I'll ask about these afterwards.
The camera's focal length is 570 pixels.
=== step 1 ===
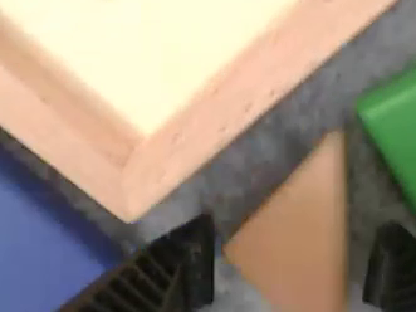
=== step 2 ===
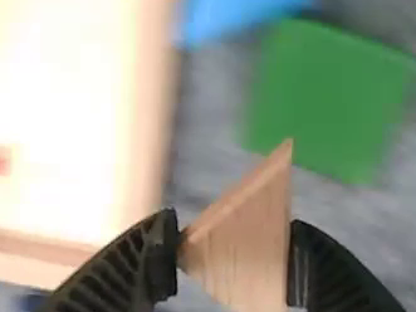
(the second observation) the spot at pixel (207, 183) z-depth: 15.6 cm.
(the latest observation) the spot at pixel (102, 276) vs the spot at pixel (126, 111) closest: The spot at pixel (102, 276).
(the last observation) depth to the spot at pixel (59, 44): 14.0 cm.
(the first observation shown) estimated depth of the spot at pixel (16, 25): 10.3 cm.
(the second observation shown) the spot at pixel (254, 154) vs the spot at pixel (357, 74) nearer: The spot at pixel (357, 74).
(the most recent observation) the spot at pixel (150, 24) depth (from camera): 13.1 cm.
